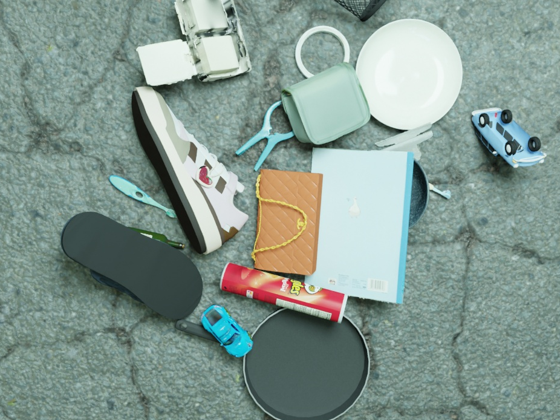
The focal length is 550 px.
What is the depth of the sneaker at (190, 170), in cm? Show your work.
Opposite edges: (137, 86), (218, 248)
Actual span across the view ~ 30.2 cm
Span in the image = sqrt((218 - 137)**2 + (248 - 86)**2) = 181 px
Distance from the camera = focal length * actual span / span in the image = 550 * 30.2 / 181 = 91.8 cm
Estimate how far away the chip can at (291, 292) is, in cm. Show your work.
Opposite edges: (221, 274), (345, 308)
Actual span across the view ~ 22.0 cm
Span in the image = sqrt((345 - 221)**2 + (308 - 274)**2) = 129 px
Distance from the camera = focal length * actual span / span in the image = 550 * 22.0 / 129 = 93.8 cm
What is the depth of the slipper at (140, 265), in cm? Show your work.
Opposite edges: (64, 227), (200, 300)
Actual span across the view ~ 26.0 cm
Span in the image = sqrt((200 - 64)**2 + (300 - 227)**2) = 154 px
Distance from the camera = focal length * actual span / span in the image = 550 * 26.0 / 154 = 92.9 cm
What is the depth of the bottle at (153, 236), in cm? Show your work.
Opposite edges: (130, 227), (184, 248)
Actual span across the view ~ 10.2 cm
Span in the image = sqrt((184 - 130)**2 + (248 - 227)**2) = 58 px
Distance from the camera = focal length * actual span / span in the image = 550 * 10.2 / 58 = 96.7 cm
